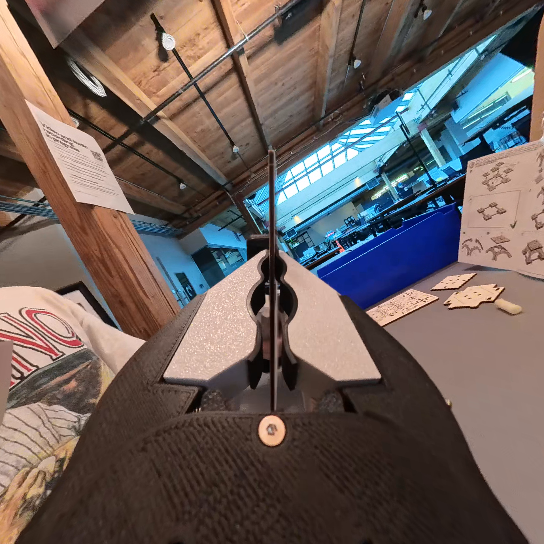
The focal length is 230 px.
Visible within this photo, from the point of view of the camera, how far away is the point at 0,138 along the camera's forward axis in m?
2.088

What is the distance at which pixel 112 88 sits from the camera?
7.006ft

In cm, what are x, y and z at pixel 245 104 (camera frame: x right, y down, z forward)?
(-42.3, -266.9, 364.8)

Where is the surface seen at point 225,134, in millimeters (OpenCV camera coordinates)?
(-802, -2376, 3951)

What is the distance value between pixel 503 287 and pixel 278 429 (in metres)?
0.365

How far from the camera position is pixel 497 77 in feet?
15.518

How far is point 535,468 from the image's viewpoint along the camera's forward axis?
0.121 metres

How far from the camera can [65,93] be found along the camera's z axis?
88.45 inches

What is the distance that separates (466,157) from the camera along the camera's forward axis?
3400mm

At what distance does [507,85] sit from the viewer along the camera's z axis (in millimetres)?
4640

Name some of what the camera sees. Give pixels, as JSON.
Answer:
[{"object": "sheet", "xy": [272, 206]}]

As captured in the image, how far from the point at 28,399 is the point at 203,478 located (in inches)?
12.87

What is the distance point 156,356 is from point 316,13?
4325 millimetres

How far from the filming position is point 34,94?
92.9 centimetres

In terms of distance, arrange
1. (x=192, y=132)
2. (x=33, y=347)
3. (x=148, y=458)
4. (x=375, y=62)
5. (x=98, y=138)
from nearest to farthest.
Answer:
1. (x=148, y=458)
2. (x=33, y=347)
3. (x=98, y=138)
4. (x=192, y=132)
5. (x=375, y=62)

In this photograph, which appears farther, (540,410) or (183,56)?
(183,56)

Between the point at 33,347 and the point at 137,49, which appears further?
the point at 137,49

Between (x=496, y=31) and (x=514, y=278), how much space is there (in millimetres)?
7295
